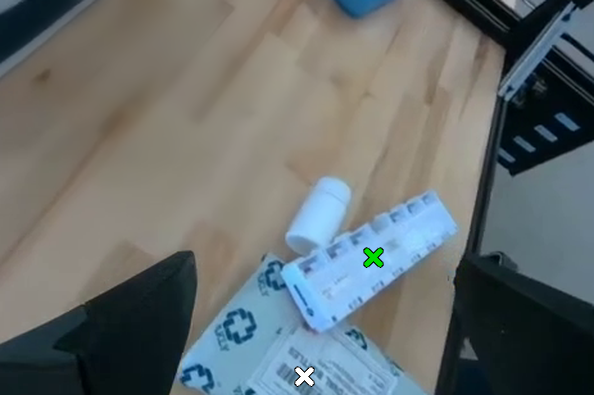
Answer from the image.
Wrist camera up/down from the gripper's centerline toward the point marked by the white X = Down.
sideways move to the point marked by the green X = Right: 6.1 centimeters.
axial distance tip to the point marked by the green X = 22.1 centimeters.
